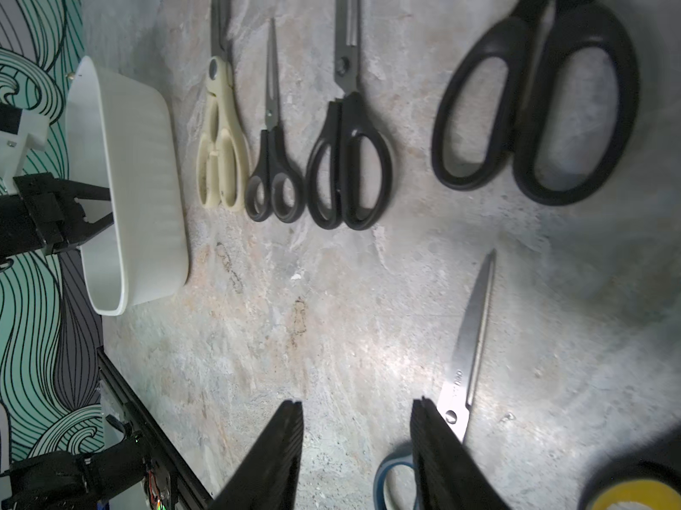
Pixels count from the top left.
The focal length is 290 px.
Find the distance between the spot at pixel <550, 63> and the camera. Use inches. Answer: 4 inches
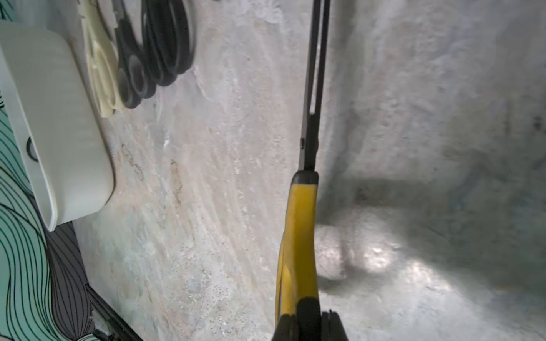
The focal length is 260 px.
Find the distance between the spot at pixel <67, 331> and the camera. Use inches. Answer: 28 inches
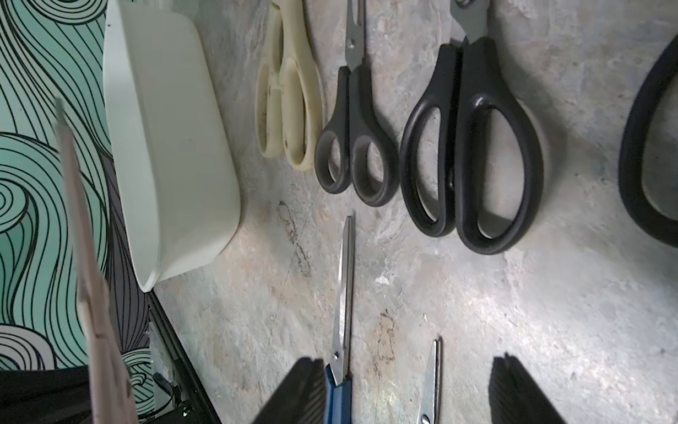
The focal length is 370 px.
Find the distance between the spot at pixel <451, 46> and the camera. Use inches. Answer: 5 inches
